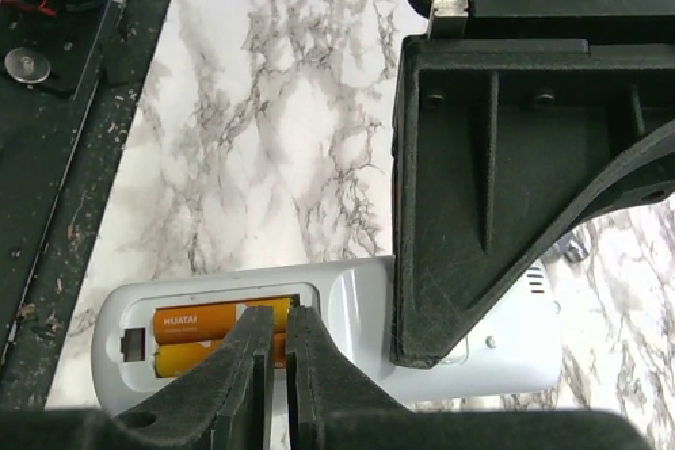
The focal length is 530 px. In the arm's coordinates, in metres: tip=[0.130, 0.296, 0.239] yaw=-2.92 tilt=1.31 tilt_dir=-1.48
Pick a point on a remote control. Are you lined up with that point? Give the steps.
Remote control: pixel (354, 294)
Going straight down, the gripper lands at: (141, 411)
Error right in the picture ≈ 0.020 m
Error up in the picture ≈ 0.008 m
Picture right, in the arm's axes = (cos(yaw), sin(yaw)) = (cos(-2.92), sin(-2.92)) = (-0.976, -0.220)
Picture up, in the arm's axes = (-sin(yaw), cos(yaw)) = (0.220, -0.976)
Move = error right × picture right + error up × picture up = 0.020 × (-0.976, -0.220) + 0.008 × (0.220, -0.976) = (-0.018, -0.012) m
Goal = tip + move = (0.130, 0.296) + (-0.018, -0.012) = (0.112, 0.284) m
Distance to move = √((-0.018)² + (-0.012)²) = 0.022 m
Lined up (within 0.02 m)? 0.022 ≥ 0.02, so no
